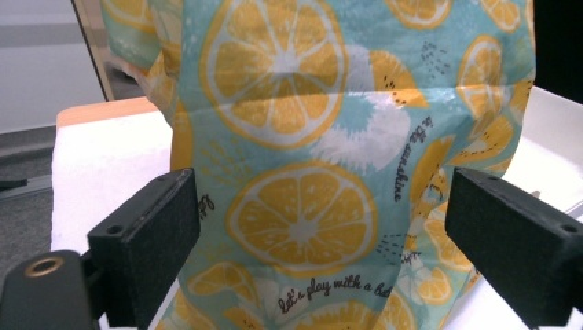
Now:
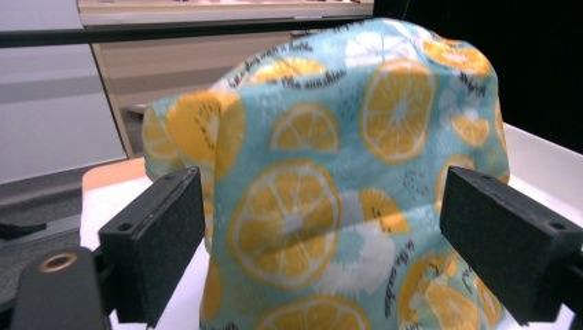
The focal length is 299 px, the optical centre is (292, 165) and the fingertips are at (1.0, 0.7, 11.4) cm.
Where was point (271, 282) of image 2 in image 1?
[256, 138]
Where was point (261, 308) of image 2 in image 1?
[244, 174]
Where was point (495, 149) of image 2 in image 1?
[524, 41]
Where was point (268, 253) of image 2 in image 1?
[254, 99]
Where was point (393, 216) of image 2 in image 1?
[409, 91]
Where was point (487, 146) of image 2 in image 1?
[517, 34]
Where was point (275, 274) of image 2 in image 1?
[262, 127]
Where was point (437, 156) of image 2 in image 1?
[463, 31]
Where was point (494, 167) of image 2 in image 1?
[521, 65]
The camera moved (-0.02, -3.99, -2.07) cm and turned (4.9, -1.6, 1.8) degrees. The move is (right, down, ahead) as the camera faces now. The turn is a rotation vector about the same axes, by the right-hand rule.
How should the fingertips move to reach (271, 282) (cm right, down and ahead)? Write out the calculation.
In image 1: (256, 138)
Lens distortion: small
Corrected for the turn = (256, 138) rotated by (-4.9, 1.6, -1.8) degrees = (264, 165)
Parallax in y = 165 − 282 = -117 px
Pixels from centre = 165 − 165 = 0 px
Depth = (focal length × move down − pixels from centre × move ahead) ÷ parallax = (299 × (-3.99) − 0 × (-2.07)) ÷ (-117) = (-1193.01 − 0) ÷ (-117) = -1193.01 ÷ (-117) = 10.2 cm
Right of the camera = (x − centre x) × depth ÷ focal length = (271 − 292) × 10.2 ÷ 299 = -0.7 cm
Down from the camera = (y − centre y) × depth ÷ focal length = (282 − 165) × 10.2 ÷ 299 = 4.0 cm
Offset = (right, down, depth) − fingertips = (-0.7, 4.0, 10.2) − (1.0, 0.7, 11.4) = (-1.7, 3.3, -1.2) cm
Between the fingers? no
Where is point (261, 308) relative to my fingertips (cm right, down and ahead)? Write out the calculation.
In image 1: (244, 174)
Lens distortion: small
Corrected for the turn = (244, 174) rotated by (-4.9, 1.6, -1.8) degrees = (253, 201)
Parallax in y = 201 − 308 = -107 px
Pixels from centre = 201 − 165 = 36 px
Depth = (focal length × move down − pixels from centre × move ahead) ÷ parallax = (299 × (-3.99) − 36 × (-2.07)) ÷ (-107) = (-1193.01 − (-74.52)) ÷ (-107) = -1118.49 ÷ (-107) = 10.5 cm
Right of the camera = (x − centre x) × depth ÷ focal length = (261 − 292) × 10.5 ÷ 299 = -1.1 cm
Down from the camera = (y − centre y) × depth ÷ focal length = (308 − 165) × 10.5 ÷ 299 = 5.0 cm
Offset = (right, down, depth) − fingertips = (-1.1, 5.0, 10.5) − (1.0, 0.7, 11.4) = (-2.1, 4.3, -0.9) cm
Between the fingers? no
